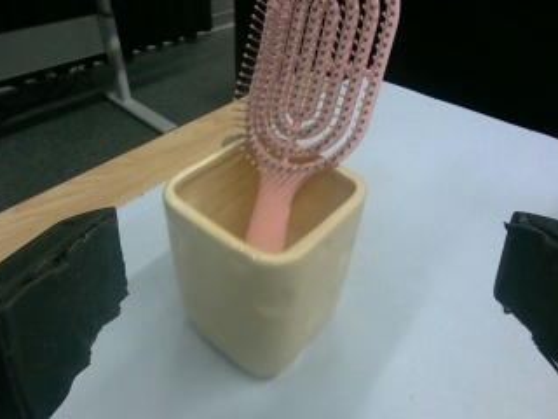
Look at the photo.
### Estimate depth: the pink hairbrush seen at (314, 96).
around 193 mm

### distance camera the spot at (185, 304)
around 232 mm

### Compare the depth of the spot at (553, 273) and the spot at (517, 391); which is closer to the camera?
the spot at (553, 273)

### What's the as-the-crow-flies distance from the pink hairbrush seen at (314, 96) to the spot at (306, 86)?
around 7 mm

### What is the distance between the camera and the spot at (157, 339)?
around 244 mm

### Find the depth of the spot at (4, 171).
around 1350 mm

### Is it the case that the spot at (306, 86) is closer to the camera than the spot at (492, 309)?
yes

